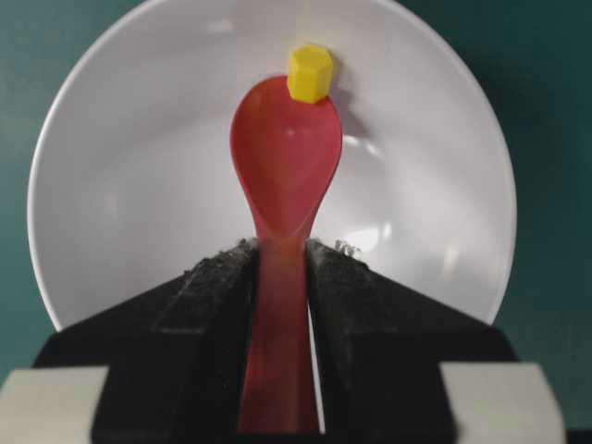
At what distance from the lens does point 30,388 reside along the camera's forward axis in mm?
75

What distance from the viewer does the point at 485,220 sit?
0.19 meters

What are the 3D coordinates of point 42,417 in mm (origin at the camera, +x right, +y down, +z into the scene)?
(-29, 22, 70)

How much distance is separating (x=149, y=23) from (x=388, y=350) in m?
0.16

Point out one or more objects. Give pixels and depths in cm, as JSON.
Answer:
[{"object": "yellow hexagonal prism block", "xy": [311, 73], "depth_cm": 18.4}, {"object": "spoon", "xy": [284, 177], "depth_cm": 16.7}]

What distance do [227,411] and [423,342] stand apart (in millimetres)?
47

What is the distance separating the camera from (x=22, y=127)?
27.2 centimetres

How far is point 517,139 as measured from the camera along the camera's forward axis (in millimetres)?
243

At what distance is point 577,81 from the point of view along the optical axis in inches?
9.40

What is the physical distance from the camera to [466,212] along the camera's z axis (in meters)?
0.20

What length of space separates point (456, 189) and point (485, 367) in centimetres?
13.5

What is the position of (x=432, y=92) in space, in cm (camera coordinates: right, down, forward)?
(4.6, -4.6, 19.8)

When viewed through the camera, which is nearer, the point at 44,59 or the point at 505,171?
the point at 505,171

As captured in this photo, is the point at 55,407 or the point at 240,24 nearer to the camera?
the point at 55,407

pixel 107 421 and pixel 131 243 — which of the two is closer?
pixel 107 421

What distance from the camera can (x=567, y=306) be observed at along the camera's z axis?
24.2 cm

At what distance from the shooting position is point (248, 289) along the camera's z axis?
0.12 metres

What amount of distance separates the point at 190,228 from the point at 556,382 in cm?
16.1
